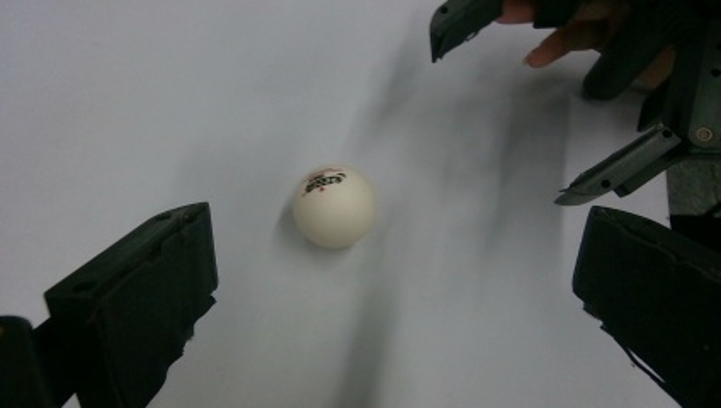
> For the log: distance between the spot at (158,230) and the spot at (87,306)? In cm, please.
Straight line: 2.1 centimeters.
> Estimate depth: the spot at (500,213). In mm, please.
Roughly 209 millimeters from the viewpoint.
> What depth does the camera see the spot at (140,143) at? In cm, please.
Its depth is about 20.7 centimeters.
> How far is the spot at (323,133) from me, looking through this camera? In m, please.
That's 0.220 meters.
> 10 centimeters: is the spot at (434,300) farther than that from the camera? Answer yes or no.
Yes
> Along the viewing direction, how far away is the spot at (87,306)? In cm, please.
Approximately 5.4 centimeters.
